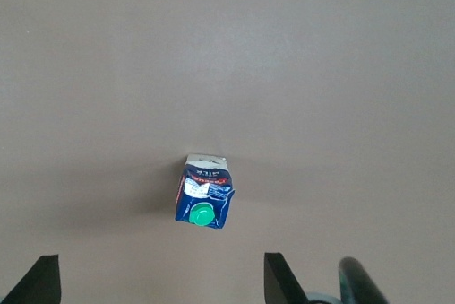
The approach-axis offset between the TCP and the milk at 207,202 is 292 mm.
To grasp the milk at 207,202, the jaws have to slide right.
